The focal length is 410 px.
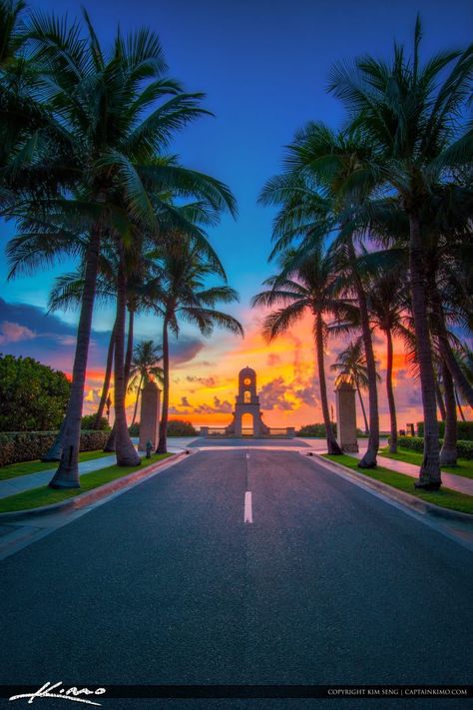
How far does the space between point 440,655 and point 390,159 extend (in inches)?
445

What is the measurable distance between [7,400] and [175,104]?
51.2ft

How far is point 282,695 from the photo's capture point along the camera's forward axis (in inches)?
106

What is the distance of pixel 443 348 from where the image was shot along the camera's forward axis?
47.9 ft

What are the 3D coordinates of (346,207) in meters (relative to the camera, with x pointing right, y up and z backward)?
(3.13, 4.19, -11.69)

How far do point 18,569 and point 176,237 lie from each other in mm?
11105

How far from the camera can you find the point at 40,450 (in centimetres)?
1803

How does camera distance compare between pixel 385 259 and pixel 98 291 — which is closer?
pixel 385 259

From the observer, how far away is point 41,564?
17.0 ft

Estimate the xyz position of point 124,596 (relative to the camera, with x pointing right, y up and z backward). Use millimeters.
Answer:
(-1143, -2460, -4199)

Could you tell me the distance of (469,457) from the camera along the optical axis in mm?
19234

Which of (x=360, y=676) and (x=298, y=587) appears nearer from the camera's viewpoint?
(x=360, y=676)

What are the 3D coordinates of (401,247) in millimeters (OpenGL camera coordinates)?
(6428, 4195, -16047)

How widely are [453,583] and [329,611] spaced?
1.74 meters

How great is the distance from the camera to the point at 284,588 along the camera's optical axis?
4.38 meters

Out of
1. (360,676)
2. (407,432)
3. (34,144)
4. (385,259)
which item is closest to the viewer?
(360,676)

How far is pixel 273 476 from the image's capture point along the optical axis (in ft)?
42.5

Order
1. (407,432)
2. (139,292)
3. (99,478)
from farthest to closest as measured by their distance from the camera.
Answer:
(407,432), (139,292), (99,478)

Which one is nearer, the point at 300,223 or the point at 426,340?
the point at 426,340

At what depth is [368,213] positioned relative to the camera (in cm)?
1250

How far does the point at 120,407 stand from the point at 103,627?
40.4 feet

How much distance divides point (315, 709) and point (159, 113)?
12.7 m

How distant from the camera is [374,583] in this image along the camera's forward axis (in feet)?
15.0
